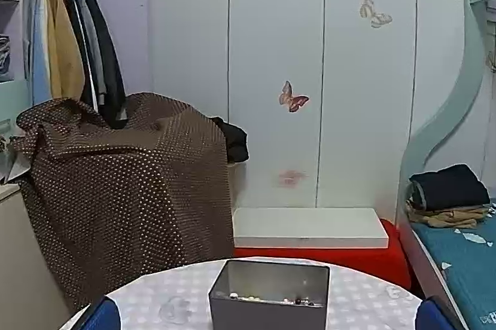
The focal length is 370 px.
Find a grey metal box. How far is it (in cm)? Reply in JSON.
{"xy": [275, 304], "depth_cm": 41.7}
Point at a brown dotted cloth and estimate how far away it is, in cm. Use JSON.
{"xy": [133, 202], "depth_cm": 87.4}
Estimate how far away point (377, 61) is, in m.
1.425
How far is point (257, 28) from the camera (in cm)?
142.2
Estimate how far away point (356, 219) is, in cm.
153.6
